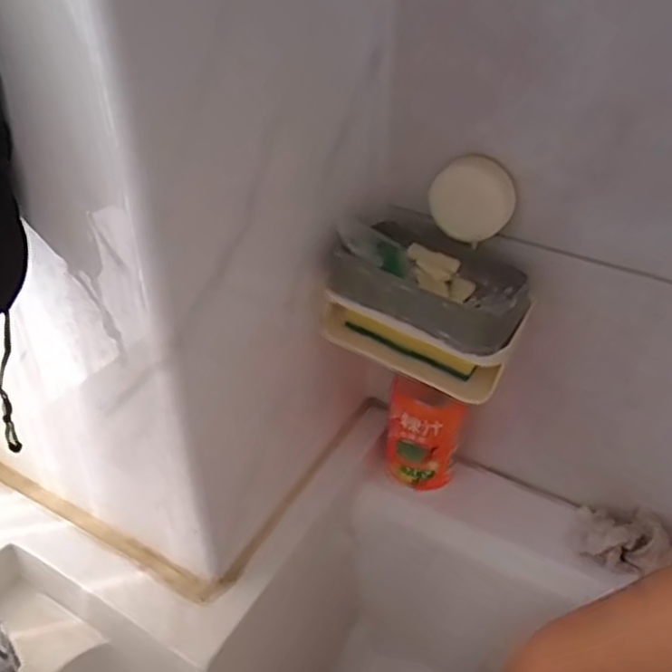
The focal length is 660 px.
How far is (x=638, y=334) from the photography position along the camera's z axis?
1.448ft

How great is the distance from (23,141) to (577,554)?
1.533 ft

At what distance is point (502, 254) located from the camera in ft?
1.512

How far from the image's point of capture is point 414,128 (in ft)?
1.491

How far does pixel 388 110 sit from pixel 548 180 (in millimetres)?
123

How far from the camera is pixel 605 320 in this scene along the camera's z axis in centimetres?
44.7

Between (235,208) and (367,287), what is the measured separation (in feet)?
0.352

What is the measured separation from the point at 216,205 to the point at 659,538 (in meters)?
0.402

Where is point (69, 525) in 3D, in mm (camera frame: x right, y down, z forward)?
(-202, 144, 498)

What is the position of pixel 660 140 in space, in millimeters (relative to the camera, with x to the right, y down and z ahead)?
(185, -111, 373)

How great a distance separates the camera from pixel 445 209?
0.448m

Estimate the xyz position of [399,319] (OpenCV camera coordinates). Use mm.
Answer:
(41, -11, 419)

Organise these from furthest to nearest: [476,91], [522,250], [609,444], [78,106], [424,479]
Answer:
[424,479] > [609,444] > [522,250] > [476,91] > [78,106]

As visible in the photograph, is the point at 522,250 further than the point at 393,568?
No

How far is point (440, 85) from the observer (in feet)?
1.395

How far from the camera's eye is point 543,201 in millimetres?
430

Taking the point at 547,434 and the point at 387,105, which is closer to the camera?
the point at 387,105

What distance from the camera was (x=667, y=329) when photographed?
0.429m

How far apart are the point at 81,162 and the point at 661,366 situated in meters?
0.382

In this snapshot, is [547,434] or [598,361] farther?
[547,434]

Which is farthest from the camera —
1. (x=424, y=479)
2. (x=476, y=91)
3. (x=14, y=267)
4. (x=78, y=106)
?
(x=424, y=479)

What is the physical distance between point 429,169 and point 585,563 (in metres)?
0.319

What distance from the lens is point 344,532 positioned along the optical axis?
1.812 feet
